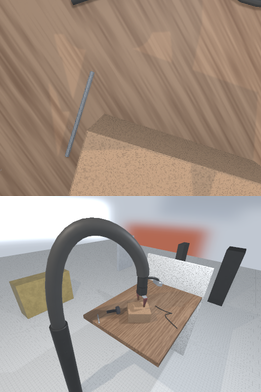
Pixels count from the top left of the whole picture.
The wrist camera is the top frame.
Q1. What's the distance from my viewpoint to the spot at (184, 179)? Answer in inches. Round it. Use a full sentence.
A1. Seen from the camera, the spot at (184, 179) lies at a depth of 5 inches.

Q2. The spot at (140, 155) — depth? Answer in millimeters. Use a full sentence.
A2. Measured from the camera, the spot at (140, 155) is 135 millimeters away.

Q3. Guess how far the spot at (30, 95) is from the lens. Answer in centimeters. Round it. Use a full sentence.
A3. Looking through the camera, the spot at (30, 95) is about 20 centimeters away.

